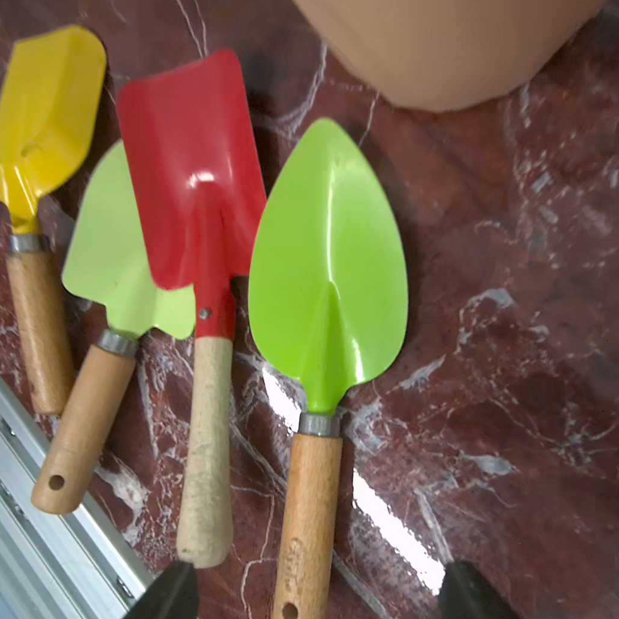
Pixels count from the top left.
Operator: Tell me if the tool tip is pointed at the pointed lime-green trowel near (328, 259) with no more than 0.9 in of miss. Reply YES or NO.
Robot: NO
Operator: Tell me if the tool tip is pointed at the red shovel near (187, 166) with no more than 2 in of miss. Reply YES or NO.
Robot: NO
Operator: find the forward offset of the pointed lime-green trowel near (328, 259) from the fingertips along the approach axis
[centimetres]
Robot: approximately 11.4 cm
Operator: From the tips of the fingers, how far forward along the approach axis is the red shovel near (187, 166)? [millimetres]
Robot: approximately 147 mm
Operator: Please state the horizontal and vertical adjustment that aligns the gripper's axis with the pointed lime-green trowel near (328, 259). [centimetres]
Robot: right by 0.3 cm; up by 4.2 cm
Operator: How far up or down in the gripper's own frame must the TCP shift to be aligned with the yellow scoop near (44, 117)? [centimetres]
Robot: up by 9.6 cm
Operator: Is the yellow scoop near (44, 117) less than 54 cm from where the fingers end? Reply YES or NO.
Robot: YES
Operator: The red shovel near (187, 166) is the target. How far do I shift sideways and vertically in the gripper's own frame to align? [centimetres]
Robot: left by 6.4 cm; up by 7.5 cm
